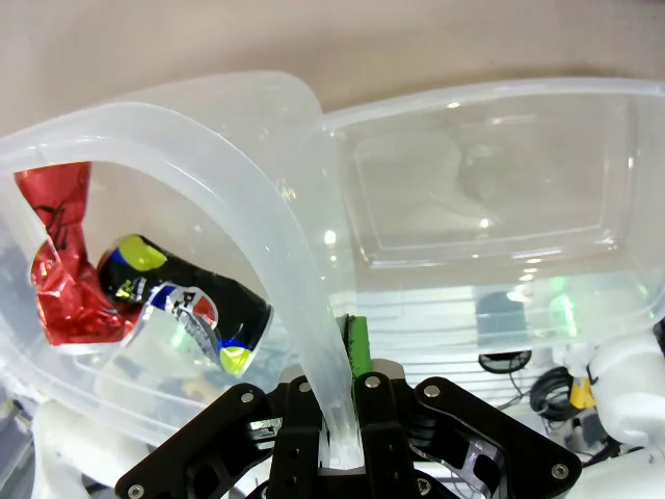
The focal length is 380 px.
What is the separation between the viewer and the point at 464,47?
0.826 ft

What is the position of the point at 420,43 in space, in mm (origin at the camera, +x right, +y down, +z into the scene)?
(69, -168, 259)

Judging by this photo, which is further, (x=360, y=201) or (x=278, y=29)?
(x=360, y=201)

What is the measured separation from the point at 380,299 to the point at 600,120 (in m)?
0.293

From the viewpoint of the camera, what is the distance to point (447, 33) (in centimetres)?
24.9

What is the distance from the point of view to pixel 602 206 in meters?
0.293

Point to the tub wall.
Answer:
(261, 230)

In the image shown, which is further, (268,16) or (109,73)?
(109,73)

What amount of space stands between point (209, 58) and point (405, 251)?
26.6cm

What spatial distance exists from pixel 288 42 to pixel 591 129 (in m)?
0.270

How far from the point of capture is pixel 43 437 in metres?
0.459

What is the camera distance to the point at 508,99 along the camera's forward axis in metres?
0.267

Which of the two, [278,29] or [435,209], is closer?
[278,29]

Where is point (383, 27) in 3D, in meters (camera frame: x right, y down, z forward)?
(0.040, -0.181, 0.258)

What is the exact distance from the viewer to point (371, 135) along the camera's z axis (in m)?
0.314

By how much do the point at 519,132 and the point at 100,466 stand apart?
27.47 inches

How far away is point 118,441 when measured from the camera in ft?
1.555

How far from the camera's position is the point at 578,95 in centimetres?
24.6
